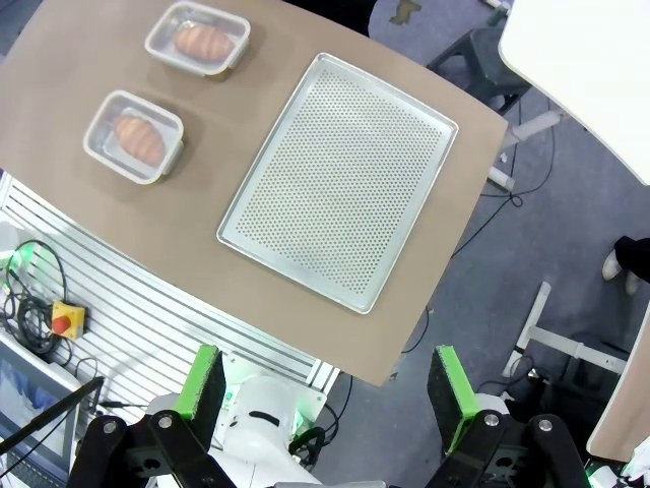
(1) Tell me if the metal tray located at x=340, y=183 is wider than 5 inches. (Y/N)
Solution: Y
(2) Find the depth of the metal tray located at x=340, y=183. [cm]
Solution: The metal tray located at x=340, y=183 lies at roughly 65.0 centimetres from the camera.
